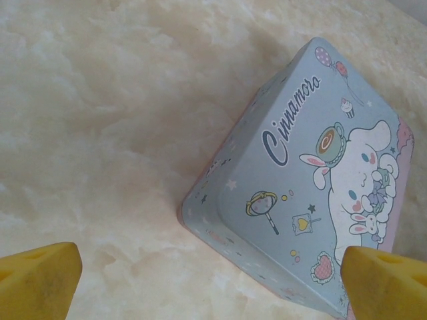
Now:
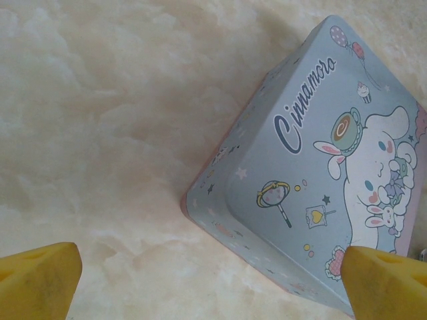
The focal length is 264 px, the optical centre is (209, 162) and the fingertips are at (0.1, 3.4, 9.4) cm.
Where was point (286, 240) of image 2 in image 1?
[274, 247]
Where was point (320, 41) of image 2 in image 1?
[305, 61]
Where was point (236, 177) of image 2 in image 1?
[227, 188]
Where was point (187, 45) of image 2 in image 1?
[183, 63]
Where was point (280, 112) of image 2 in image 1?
[268, 127]
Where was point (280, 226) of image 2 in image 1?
[268, 233]
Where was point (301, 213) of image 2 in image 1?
[288, 220]
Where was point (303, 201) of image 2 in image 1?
[290, 209]
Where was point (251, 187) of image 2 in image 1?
[240, 197]
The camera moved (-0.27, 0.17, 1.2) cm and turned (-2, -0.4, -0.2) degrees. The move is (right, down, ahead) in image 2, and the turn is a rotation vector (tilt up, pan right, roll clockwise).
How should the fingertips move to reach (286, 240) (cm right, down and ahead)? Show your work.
Match in image 1: (274, 247)
Lens distortion: small
Corrected for the turn = (274, 247) rotated by (2, 0.4, 0.2) degrees = (275, 237)
Disparity in x = 275 - 286 = -11 px
Pixels from centre = 275 - 209 = 66 px
Depth = (focal length * move right - pixels from centre * move ahead) / disparity = (264 * (-0.27) - 66 * 1.2) / (-11) = (-71.28 - 79.2) / (-11) = -150.48 / (-11) = 13.7 cm
Right of the camera = (x - centre x) * depth / focal length = (286 - 209) * 13.7 / 264 = 4.0 cm
Down from the camera = (y - centre y) * depth / focal length = (240 - 162) * 13.7 / 264 = 4.0 cm
Offset = (right, down, depth) - fingertips = (4.0, 4.0, 13.7) - (0.1, 3.4, 9.4) = (3.9, 0.6, 4.3) cm
Between the fingers? no
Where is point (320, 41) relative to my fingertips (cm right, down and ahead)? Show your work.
Match in image 1: (305, 61)
Lens distortion: small
Corrected for the turn = (305, 61) rotated by (2, 0.4, 0.2) degrees = (309, 50)
Disparity in x = 309 - 320 = -11 px
Pixels from centre = 309 - 209 = 100 px
Depth = (focal length * move right - pixels from centre * move ahead) / disparity = (264 * (-0.27) - 100 * 1.2) / (-11) = (-71.28 - 120) / (-11) = -191.28 / (-11) = 17.4 cm
Right of the camera ≈ 7.5 cm
Down from the camera ≈ -8.1 cm
Offset = (right, down, depth) - fingertips = (7.5, -8.1, 17.4) - (0.1, 3.4, 9.4) = (7.4, -11.5, 8.0) cm
Between the fingers? no
